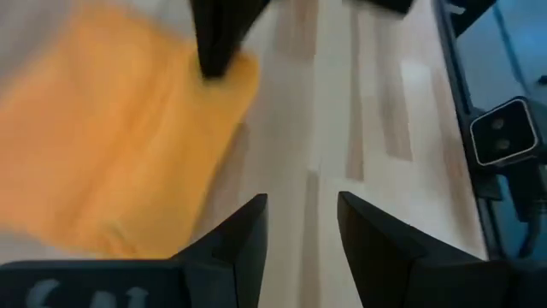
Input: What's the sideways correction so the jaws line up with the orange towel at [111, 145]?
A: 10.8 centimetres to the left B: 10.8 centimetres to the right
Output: A
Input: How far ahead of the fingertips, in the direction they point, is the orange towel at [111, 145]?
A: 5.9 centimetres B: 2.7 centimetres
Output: A
